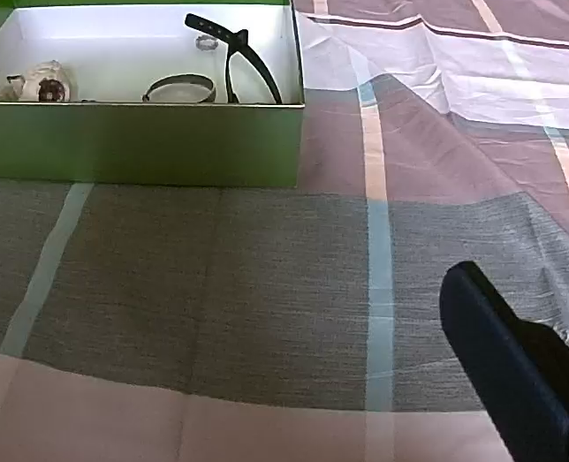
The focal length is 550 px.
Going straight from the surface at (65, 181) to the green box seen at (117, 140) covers sixty-three millimetres.
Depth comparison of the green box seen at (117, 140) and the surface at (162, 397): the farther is the green box seen at (117, 140).
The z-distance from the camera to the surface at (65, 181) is three hundred sixty-seven millimetres.
